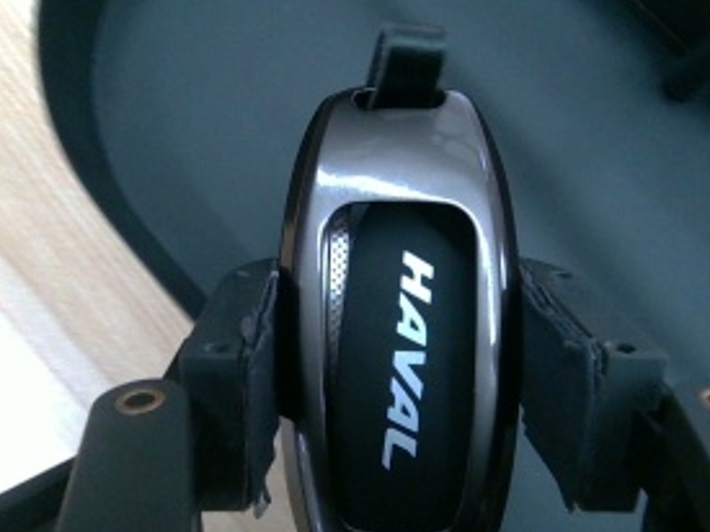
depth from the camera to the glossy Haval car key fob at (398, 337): 0.08 m
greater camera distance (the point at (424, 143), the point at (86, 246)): the point at (86, 246)
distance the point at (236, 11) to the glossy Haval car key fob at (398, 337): 0.13 m
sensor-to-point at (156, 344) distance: 0.16 m
